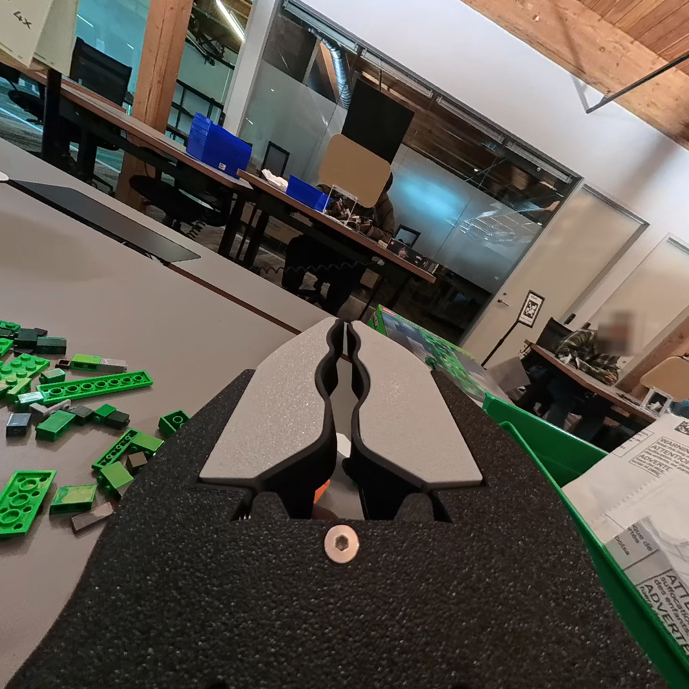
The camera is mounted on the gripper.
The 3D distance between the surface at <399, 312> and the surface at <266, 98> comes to 3.01 meters.
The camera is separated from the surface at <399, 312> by 4.14 meters.
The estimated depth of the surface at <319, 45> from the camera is 3.13 meters.
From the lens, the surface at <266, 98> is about 3.30 meters away.
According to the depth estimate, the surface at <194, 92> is 3.62 meters from the camera.
